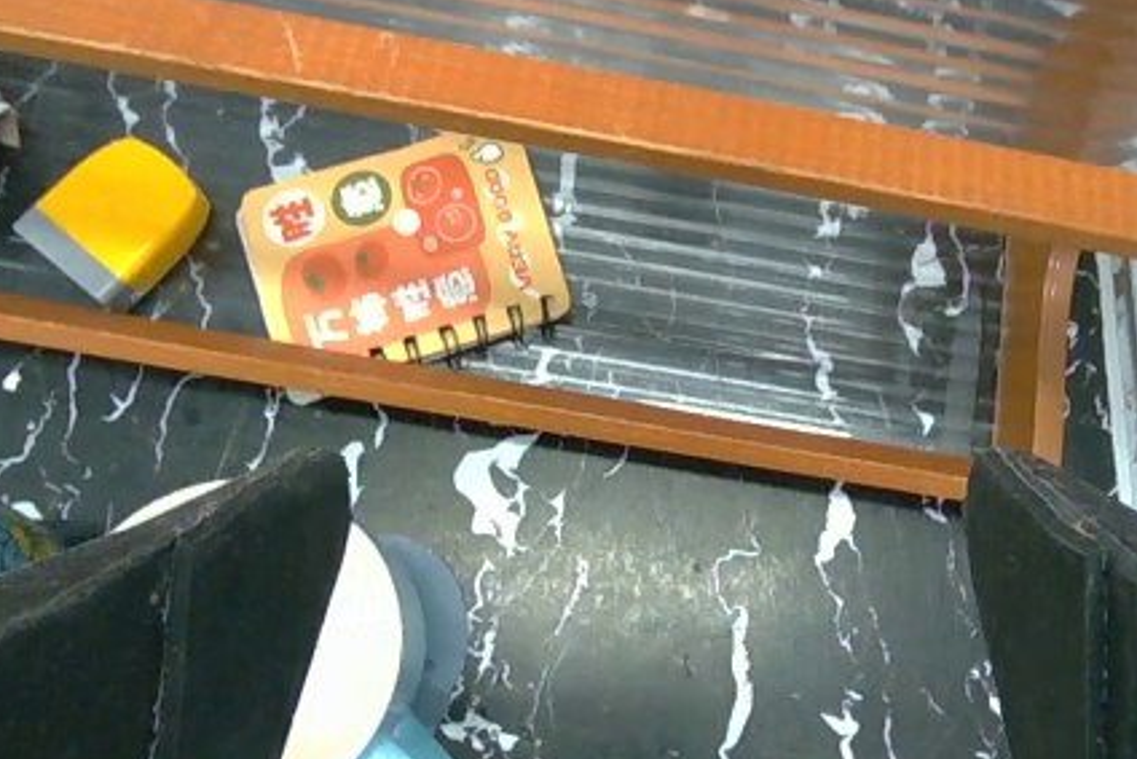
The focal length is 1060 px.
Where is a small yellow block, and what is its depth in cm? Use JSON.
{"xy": [108, 218], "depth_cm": 36.3}
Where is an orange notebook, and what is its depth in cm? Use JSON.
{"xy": [403, 258], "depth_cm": 38.0}
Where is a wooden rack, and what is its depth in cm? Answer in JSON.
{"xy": [658, 124], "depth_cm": 24.7}
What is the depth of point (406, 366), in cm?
36.7
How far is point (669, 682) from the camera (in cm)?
36.7
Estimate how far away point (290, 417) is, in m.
0.377
